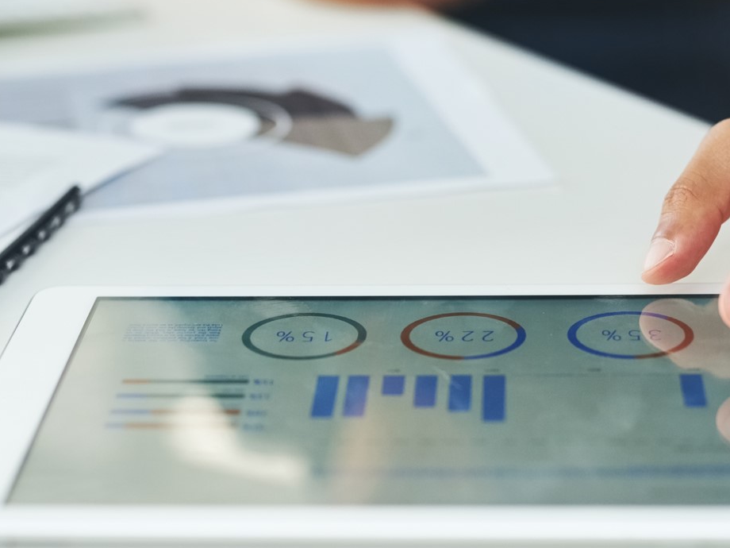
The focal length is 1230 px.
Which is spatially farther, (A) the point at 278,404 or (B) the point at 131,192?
(B) the point at 131,192

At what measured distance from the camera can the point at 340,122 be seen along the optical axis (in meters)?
0.65

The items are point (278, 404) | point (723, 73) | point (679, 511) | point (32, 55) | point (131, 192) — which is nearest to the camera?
point (679, 511)

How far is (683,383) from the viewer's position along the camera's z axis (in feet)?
1.21

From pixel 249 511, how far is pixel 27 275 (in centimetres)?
20

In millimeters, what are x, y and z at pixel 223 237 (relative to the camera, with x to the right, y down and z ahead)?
(-59, -15, 515)

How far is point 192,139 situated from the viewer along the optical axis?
0.63 m

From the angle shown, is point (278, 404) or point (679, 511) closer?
point (679, 511)

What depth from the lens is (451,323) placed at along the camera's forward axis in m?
0.41

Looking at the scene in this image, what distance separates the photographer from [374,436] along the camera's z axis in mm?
351

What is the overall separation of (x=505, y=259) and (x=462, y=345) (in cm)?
9

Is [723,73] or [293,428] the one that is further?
[723,73]

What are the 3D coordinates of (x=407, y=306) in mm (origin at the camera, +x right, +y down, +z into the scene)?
(15, 11, 427)

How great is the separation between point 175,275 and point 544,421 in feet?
0.60

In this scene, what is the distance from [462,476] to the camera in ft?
1.08

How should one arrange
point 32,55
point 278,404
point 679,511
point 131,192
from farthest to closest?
point 32,55, point 131,192, point 278,404, point 679,511

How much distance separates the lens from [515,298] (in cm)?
43

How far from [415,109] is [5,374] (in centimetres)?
34

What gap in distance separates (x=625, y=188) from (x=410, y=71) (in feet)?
0.74

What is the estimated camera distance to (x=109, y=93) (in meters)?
0.70

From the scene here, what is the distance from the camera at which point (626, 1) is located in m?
1.08

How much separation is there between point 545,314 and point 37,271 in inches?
8.0

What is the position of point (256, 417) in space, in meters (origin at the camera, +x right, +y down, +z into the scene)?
(-0.03, 0.04, 0.36)
